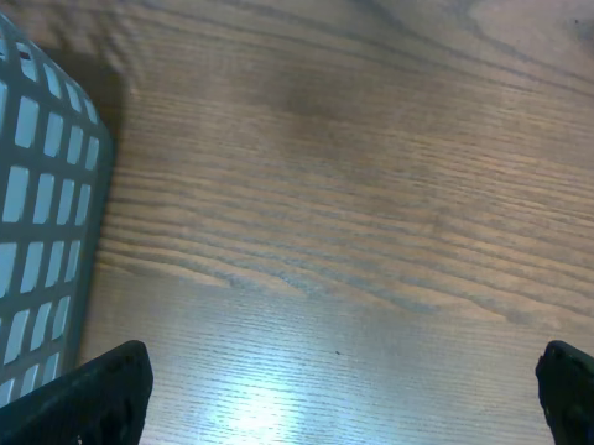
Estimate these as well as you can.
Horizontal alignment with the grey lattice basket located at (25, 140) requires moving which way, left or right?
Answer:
left
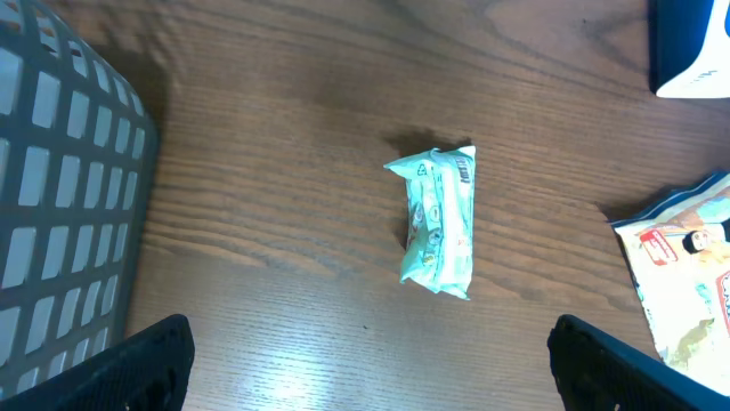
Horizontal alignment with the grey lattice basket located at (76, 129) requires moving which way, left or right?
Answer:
left
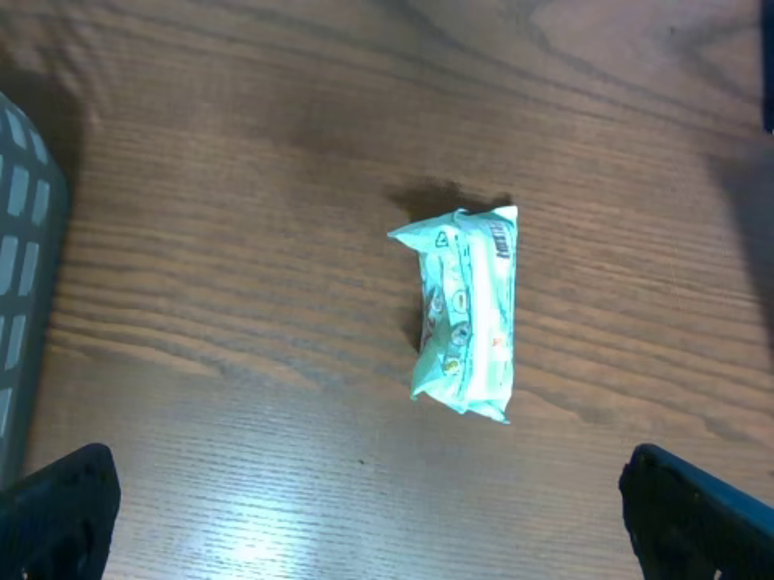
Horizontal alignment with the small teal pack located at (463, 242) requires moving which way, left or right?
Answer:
right
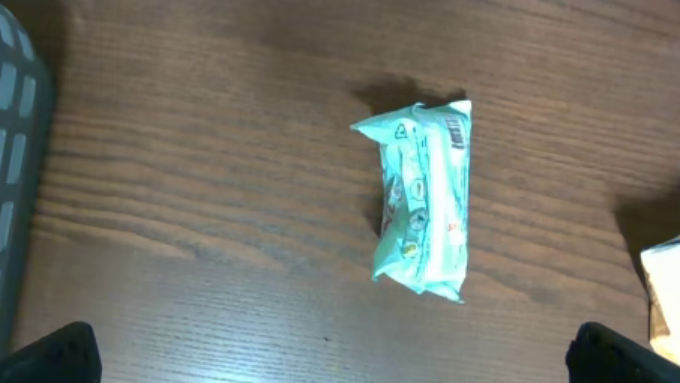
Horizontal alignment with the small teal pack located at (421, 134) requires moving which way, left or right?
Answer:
right
